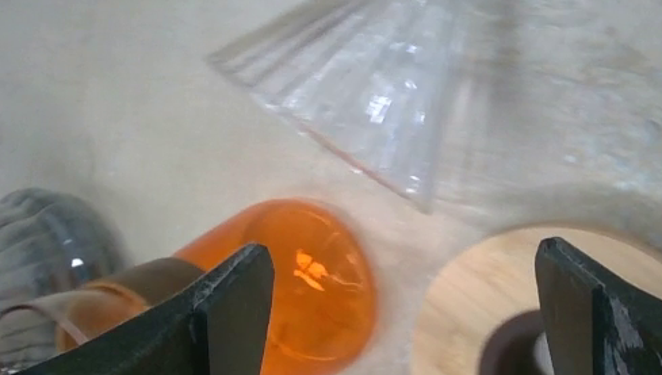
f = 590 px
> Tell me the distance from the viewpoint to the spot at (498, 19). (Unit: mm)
220
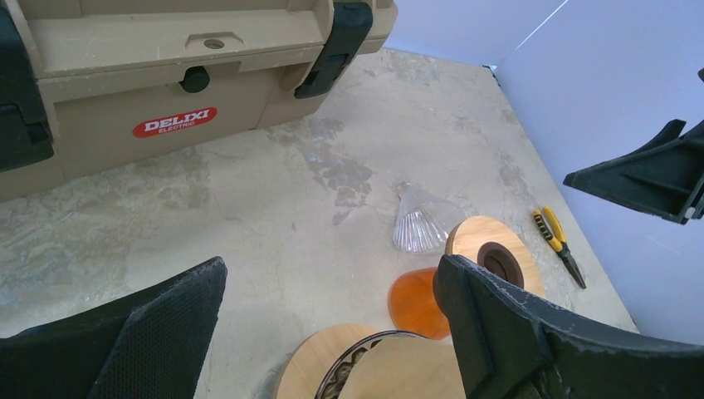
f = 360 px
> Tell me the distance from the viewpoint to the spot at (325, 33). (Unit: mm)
305
